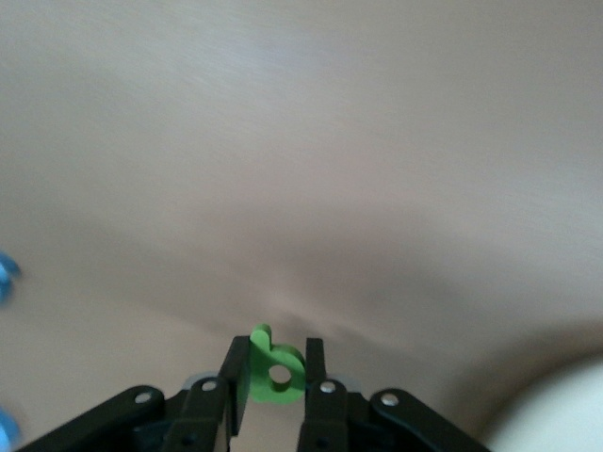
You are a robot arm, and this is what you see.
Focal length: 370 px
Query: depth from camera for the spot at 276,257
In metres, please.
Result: 0.194m
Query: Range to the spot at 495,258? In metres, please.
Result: 0.189m
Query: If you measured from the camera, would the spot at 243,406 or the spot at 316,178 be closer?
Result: the spot at 243,406
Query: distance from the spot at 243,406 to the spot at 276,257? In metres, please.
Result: 0.076m
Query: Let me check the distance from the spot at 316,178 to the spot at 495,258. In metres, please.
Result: 0.102m
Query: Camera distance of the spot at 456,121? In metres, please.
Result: 0.178m
